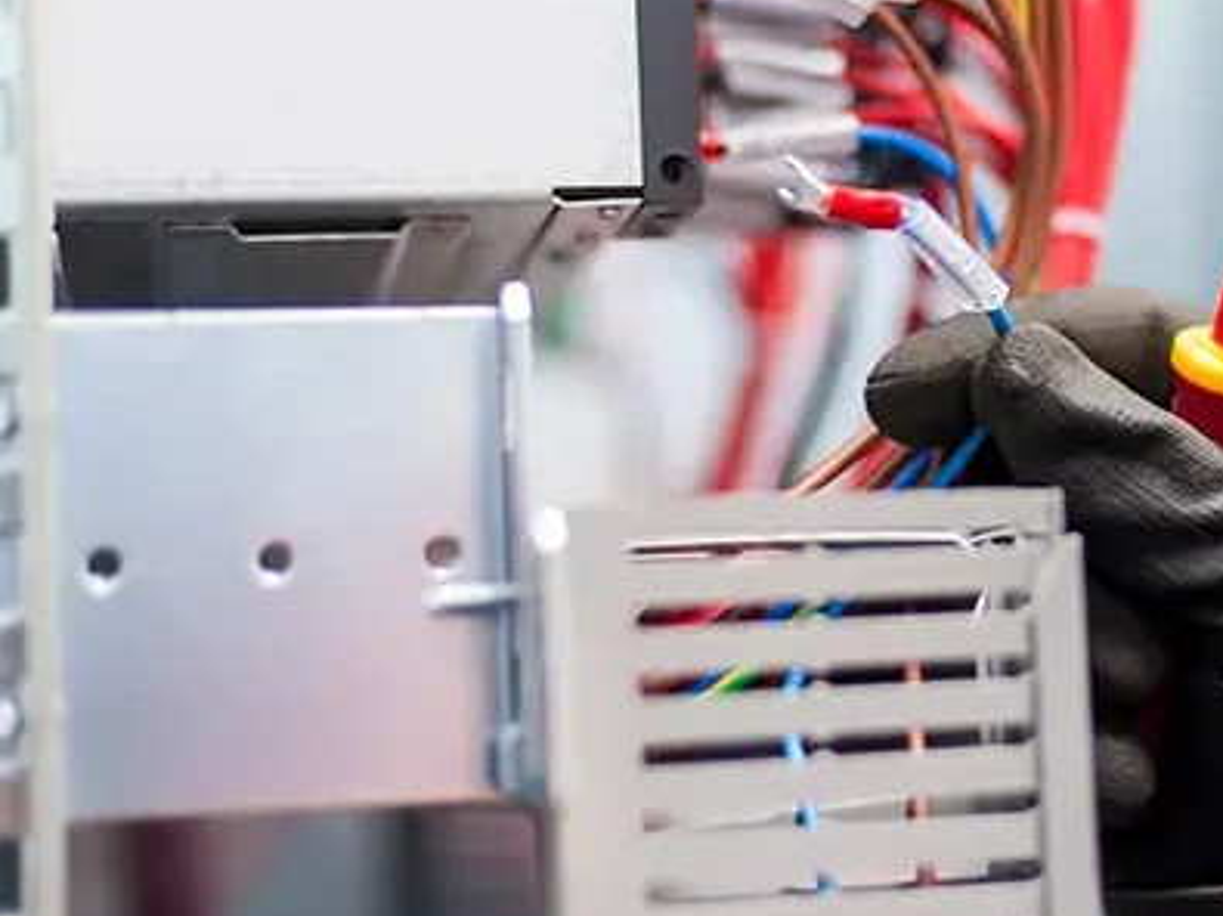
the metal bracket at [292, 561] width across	80 millimetres
